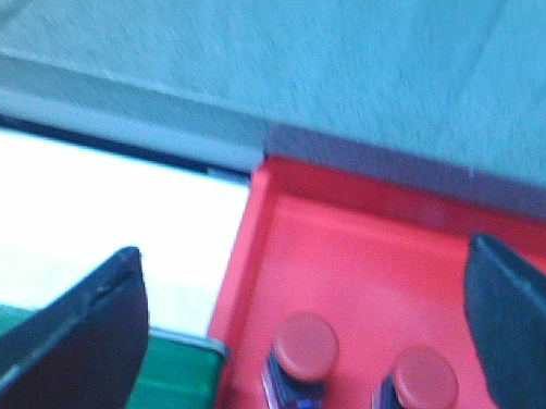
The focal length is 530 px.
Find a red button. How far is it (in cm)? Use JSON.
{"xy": [306, 344], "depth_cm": 30.6}
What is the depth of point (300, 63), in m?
0.463
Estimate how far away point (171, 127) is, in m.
0.431
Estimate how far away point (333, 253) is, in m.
0.442
